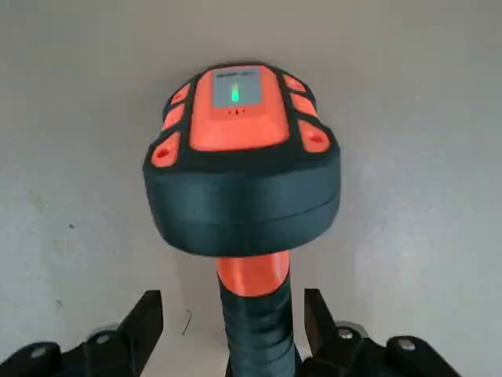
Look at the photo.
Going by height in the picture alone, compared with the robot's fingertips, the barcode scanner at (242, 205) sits higher.
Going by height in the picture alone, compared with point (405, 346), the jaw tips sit higher.
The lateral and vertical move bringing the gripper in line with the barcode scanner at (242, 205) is 6mm right and 57mm up.
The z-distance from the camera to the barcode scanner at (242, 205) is 93mm.
